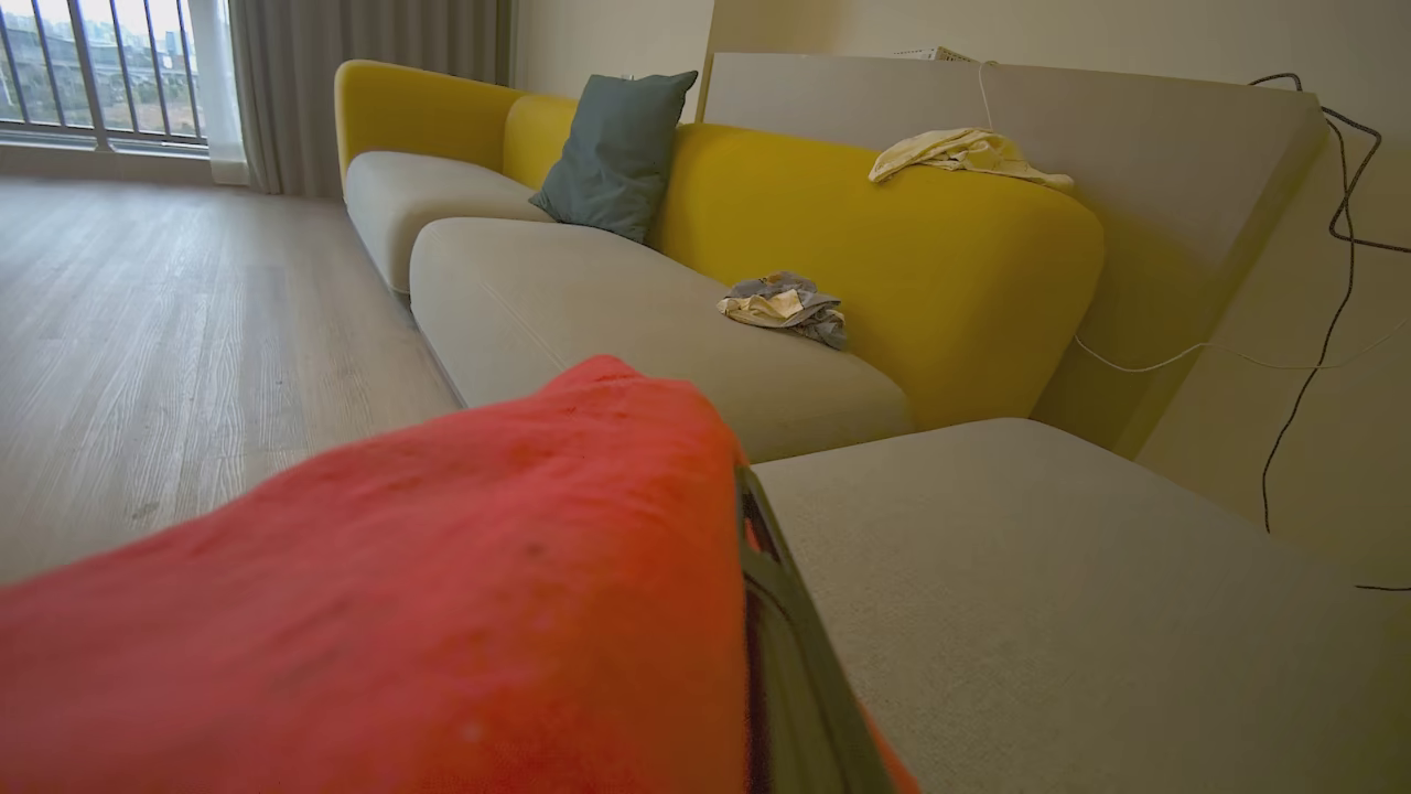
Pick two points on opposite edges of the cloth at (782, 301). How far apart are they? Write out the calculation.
True size ~ 18.3 cm
Opposite edges: (733, 288), (843, 319)
Size in pixels = sqrt((843 - 733)**2 + (319 - 288)**2) = 114 px
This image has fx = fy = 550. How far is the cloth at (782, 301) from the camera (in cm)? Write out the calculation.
Distance = focal length * true size / size in pixels = 550 * 18.3 / 114 = 88.3 cm
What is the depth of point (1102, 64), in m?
1.017
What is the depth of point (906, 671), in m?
0.323
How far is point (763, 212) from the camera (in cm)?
111.5
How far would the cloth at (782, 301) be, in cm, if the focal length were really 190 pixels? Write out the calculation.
Distance = focal length * true size / size in pixels = 190 * 18.3 / 114 = 30.5 cm
